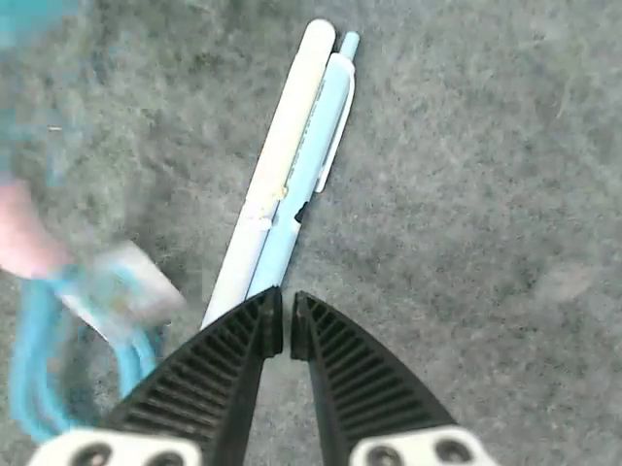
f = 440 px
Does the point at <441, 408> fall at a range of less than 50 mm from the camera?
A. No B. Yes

A

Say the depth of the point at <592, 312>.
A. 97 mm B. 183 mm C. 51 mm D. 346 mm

B

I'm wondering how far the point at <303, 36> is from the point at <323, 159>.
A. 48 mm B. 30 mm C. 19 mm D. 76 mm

A

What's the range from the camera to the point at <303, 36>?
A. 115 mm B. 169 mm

B

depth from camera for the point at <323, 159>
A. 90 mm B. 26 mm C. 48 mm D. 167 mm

D

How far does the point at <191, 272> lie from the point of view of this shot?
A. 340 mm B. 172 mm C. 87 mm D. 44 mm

B

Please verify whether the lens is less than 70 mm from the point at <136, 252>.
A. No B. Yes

A

